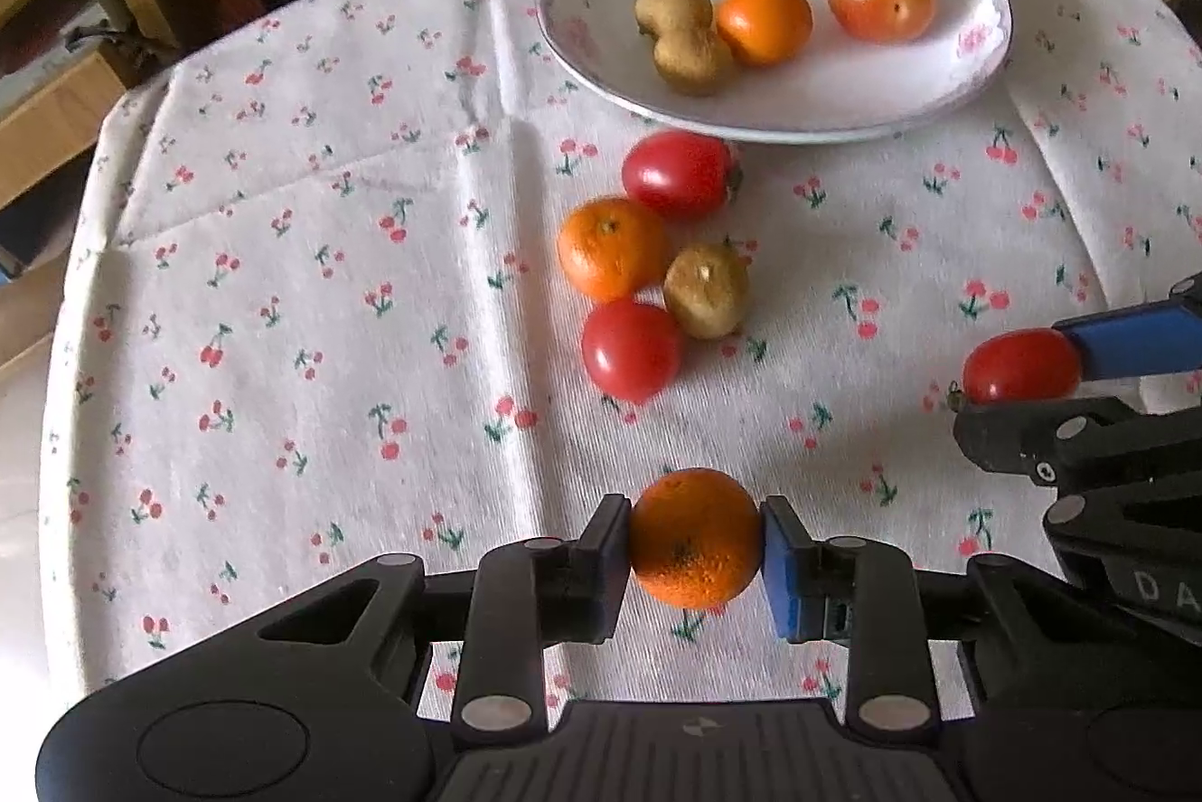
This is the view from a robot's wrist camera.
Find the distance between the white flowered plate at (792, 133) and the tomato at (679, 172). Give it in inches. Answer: 1.4 in
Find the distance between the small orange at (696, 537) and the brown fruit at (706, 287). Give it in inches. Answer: 2.9 in
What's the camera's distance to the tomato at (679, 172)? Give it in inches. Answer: 7.8 in
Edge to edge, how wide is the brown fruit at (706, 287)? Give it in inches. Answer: 0.9 in
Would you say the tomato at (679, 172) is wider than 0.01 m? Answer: Yes
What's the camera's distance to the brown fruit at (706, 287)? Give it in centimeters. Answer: 18.5 cm
